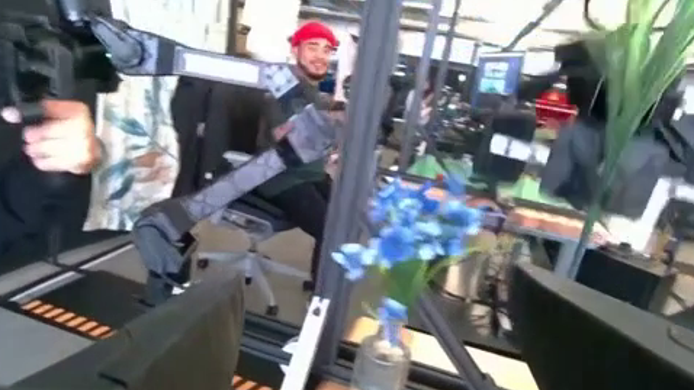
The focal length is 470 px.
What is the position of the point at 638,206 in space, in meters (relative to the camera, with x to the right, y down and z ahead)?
(0.210, 0.009, 0.346)

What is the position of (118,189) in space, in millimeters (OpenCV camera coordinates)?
(-1302, -33, 2603)

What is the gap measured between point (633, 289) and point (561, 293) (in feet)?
8.762

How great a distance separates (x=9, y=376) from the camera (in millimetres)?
1559

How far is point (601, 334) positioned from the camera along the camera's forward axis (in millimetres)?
75

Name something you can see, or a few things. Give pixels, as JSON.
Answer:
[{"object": "clear vase", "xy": [379, 364]}]

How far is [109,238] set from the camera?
8.791ft

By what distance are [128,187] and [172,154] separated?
34.2 centimetres

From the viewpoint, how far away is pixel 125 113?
2.490 metres

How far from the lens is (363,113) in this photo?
1.660ft

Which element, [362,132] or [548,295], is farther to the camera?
[362,132]

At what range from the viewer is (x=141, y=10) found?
2.424 meters

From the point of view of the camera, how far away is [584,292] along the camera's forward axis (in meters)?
0.089

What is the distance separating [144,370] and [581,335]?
7.0 centimetres

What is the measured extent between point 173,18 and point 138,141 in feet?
2.368

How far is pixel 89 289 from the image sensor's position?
2215 millimetres

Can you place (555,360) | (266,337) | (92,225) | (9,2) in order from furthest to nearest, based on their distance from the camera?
(92,225)
(9,2)
(266,337)
(555,360)

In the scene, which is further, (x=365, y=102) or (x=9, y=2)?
(x=9, y=2)
